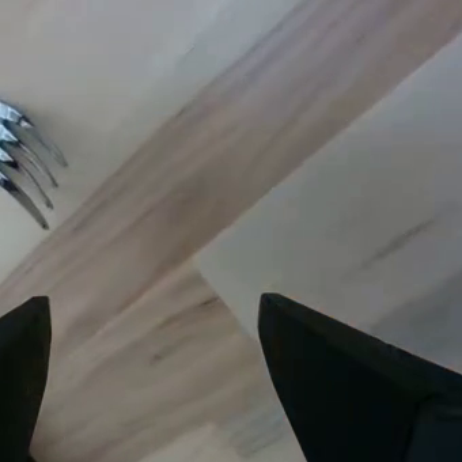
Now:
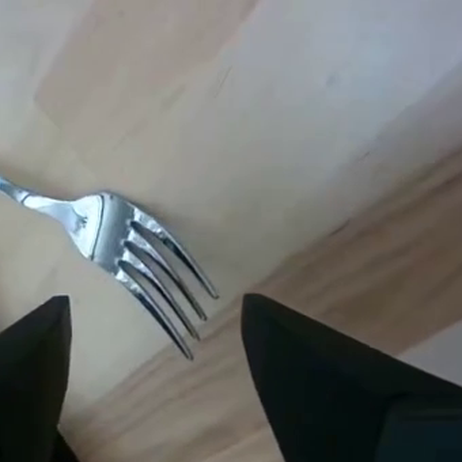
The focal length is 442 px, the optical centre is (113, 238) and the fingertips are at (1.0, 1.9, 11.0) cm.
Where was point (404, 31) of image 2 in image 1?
out of view
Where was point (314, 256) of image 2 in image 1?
[162, 139]
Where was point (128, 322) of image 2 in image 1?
[8, 225]
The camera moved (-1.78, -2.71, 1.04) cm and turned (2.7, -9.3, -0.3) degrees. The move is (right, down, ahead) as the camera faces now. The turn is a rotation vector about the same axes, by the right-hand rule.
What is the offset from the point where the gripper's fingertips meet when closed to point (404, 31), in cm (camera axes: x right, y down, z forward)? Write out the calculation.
Same point in image 1: out of view, so can't triangulate
Depth by eye: about 9.8 cm
Right of the camera = (x - centre x) * depth / focal length = (404 - 113) * 9.8 / 442 = 6.5 cm
Down from the camera = (y - centre y) * depth / focal length = (31 - 238) * 9.8 / 442 = -4.6 cm
Offset = (right, down, depth) - fingertips = (6.5, -4.6, 9.8) - (1.0, 1.9, 11.0) = (5.5, -6.5, -1.2) cm
Would closing now pinch that exact spot? no
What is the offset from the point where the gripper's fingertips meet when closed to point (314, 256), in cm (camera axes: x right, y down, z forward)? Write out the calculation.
Same point in image 1: (162, 139)
Lens distortion: small
With the camera's turn undone = (162, 139) rotated by (-2.7, 9.3, 0.3) degrees = (236, 158)
Shift in y = 158 - 256 = -98 px
Pixels from centre = 158 - 238 = -80 px
Depth = (focal length * move down - pixels from centre * move ahead) / shift = (442 * (-2.71) - (-80) * 1.04) / (-98) = (-1197.82 - (-83.2)) / (-98) = -1114.62 / (-98) = 11.4 cm
Right of the camera = (x - centre x) * depth / focal length = (314 - 113) * 11.4 / 442 = 5.2 cm
Down from the camera = (y - centre y) * depth / focal length = (256 - 238) * 11.4 / 442 = 0.5 cm
Offset = (right, down, depth) - fingertips = (5.2, 0.5, 11.4) - (1.0, 1.9, 11.0) = (4.2, -1.4, 0.4) cm
Would closing now pinch that exact spot? maybe
